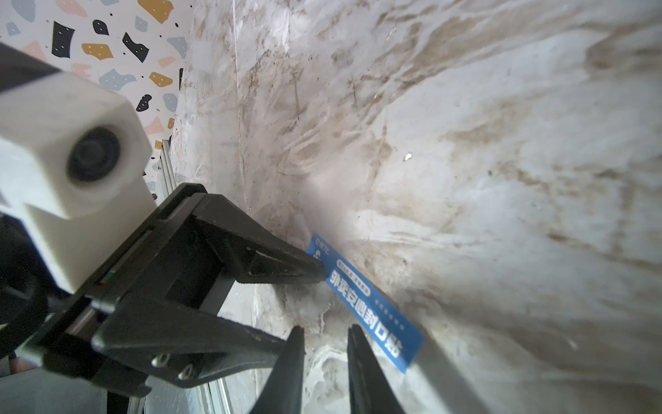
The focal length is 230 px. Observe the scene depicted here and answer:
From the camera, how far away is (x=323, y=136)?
14.4 cm

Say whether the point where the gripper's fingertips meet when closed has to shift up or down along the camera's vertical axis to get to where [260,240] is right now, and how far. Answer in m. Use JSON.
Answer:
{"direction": "up", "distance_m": 0.033}

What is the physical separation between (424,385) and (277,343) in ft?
0.206

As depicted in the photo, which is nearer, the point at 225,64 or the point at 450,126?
the point at 450,126

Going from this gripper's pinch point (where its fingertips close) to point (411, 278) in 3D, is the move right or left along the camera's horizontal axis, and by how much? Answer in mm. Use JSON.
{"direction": "right", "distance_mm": 36}

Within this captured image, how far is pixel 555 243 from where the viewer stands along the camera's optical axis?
6.8 centimetres

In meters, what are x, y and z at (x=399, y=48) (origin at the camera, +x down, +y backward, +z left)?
(-0.069, -0.109, -0.034)

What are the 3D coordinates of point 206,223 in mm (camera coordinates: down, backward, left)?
(9, -128, 66)

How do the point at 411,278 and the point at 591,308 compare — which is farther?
the point at 411,278

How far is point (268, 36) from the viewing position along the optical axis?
0.202 metres

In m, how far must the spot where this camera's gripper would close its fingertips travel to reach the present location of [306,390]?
0.077

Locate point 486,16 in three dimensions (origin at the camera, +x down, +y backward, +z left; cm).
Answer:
(-6.4, -8.4, -5.8)

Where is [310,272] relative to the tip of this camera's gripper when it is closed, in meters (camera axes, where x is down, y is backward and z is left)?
(-0.016, -0.035, 0.009)

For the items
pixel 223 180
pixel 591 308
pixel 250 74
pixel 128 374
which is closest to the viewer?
pixel 591 308

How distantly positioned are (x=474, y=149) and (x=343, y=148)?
0.066m

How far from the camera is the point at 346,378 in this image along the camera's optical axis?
0.122m

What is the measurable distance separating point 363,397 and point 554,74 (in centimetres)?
10.4

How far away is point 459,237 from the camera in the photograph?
0.285ft

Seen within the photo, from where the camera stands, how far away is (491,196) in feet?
0.263

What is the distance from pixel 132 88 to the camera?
493 millimetres

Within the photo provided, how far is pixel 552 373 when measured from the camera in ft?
0.221

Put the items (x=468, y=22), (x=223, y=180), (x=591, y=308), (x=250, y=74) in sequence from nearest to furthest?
(x=591, y=308)
(x=468, y=22)
(x=250, y=74)
(x=223, y=180)

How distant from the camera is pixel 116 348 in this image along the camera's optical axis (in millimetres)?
88

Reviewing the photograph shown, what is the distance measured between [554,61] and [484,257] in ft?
0.198

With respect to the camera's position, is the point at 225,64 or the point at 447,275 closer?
the point at 447,275

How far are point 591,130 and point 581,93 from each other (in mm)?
10

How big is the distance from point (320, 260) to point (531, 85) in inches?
4.58
